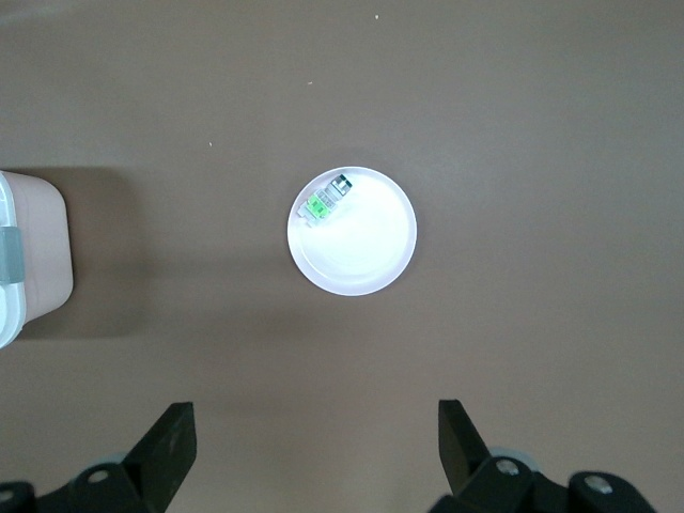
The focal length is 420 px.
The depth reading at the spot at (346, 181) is 57.1 cm.
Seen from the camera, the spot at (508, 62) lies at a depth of 57.6 cm.
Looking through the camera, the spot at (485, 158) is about 59.2 cm away.
